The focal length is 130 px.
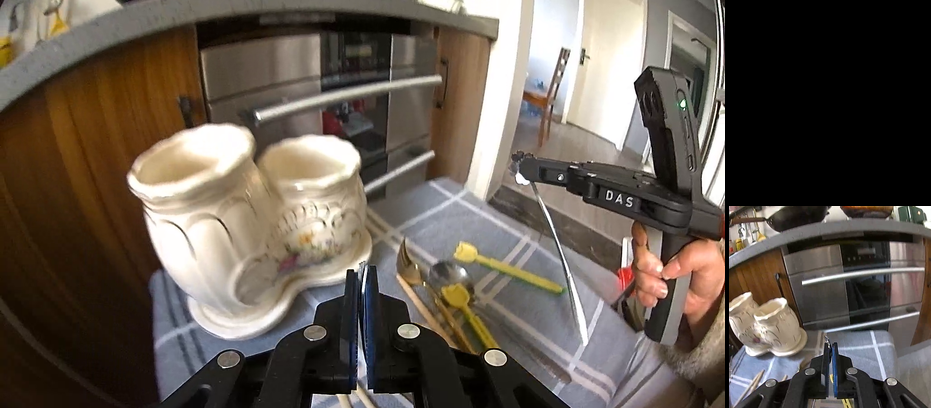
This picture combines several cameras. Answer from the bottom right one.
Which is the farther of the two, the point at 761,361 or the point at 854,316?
the point at 854,316

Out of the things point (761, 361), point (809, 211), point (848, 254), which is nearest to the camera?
point (761, 361)

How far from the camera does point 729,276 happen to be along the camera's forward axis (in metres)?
0.401

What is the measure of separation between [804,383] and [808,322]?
479mm

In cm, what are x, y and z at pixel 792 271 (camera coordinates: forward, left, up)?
(42.8, 13.6, 13.2)

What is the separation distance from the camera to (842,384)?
0.221 ft

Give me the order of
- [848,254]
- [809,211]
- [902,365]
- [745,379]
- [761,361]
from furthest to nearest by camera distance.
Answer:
1. [902,365]
2. [809,211]
3. [848,254]
4. [761,361]
5. [745,379]

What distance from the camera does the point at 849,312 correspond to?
1.723ft

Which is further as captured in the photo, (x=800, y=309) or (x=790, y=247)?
(x=800, y=309)

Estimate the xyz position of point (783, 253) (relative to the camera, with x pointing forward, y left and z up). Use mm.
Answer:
(404, 166, 197)

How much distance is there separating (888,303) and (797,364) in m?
0.451

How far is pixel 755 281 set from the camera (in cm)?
42.9

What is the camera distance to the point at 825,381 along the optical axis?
72mm

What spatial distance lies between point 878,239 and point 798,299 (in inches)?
17.17

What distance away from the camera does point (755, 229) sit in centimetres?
71.1

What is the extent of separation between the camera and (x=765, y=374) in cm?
22.7

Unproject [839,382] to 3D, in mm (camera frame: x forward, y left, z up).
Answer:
(69, -6, -47)

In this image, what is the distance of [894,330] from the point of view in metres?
0.578

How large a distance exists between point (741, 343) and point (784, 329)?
57.1 centimetres

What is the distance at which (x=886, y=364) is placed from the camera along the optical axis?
0.676ft

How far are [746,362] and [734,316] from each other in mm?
142

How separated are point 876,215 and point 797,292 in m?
0.583
